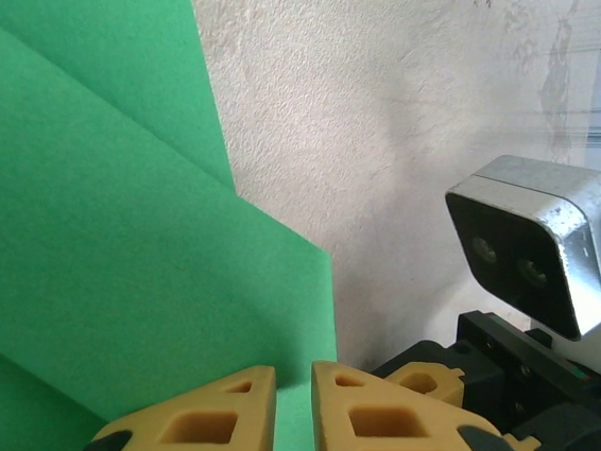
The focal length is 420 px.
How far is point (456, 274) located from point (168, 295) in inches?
7.24

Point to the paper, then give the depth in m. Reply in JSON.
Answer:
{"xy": [110, 243], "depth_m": 0.064}

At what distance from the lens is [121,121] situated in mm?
65

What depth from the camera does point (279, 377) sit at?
0.308 feet

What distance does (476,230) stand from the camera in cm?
12.5

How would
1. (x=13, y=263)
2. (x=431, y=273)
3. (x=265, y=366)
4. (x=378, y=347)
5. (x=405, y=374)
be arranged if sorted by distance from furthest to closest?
(x=431, y=273)
(x=378, y=347)
(x=405, y=374)
(x=265, y=366)
(x=13, y=263)

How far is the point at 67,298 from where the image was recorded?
2.37 inches

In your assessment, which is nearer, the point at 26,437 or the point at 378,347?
the point at 26,437

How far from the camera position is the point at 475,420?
0.215 ft

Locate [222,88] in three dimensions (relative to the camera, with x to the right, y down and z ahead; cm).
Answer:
(-1.7, -3.0, 9.0)

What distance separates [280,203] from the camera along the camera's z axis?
0.11 m

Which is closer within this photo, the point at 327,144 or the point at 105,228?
the point at 105,228

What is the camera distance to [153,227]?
2.70 inches

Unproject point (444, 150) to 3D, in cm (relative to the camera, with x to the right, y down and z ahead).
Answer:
(6.4, -3.3, 18.6)

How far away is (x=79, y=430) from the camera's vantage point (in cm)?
6.8

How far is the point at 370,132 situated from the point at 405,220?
1.77 inches

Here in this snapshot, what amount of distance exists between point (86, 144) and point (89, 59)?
0.057 ft
